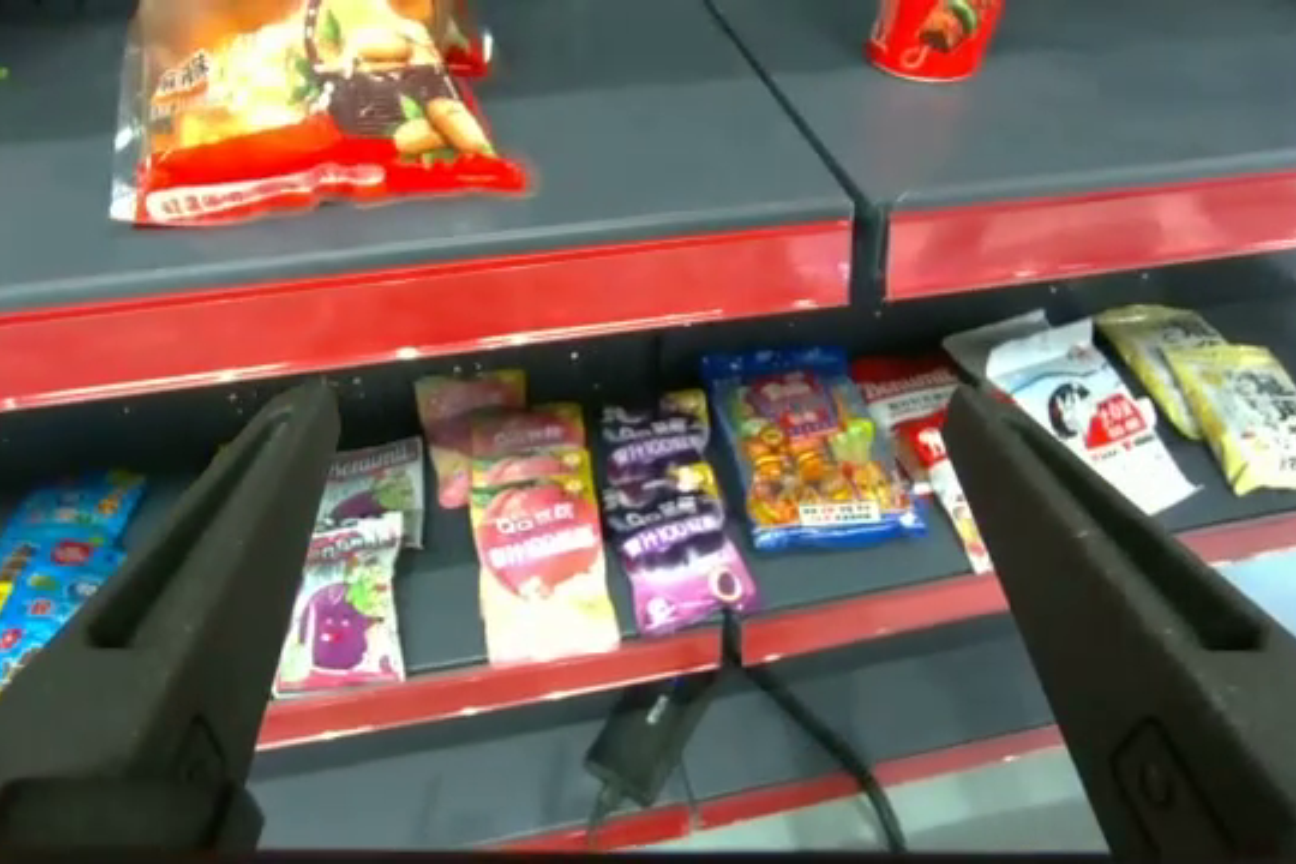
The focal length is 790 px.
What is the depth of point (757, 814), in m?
1.000
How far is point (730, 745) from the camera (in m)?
1.019
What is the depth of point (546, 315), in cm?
35.7
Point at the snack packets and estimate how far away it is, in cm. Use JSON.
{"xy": [613, 519], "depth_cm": 73.7}
